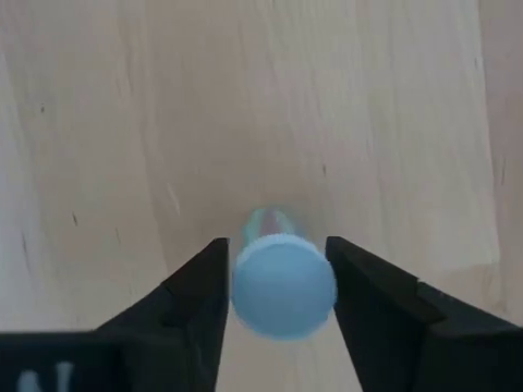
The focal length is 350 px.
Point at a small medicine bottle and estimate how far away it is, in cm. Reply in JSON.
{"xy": [281, 285], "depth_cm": 8.3}
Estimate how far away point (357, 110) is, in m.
0.142
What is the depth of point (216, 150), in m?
0.145
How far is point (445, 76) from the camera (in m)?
0.140
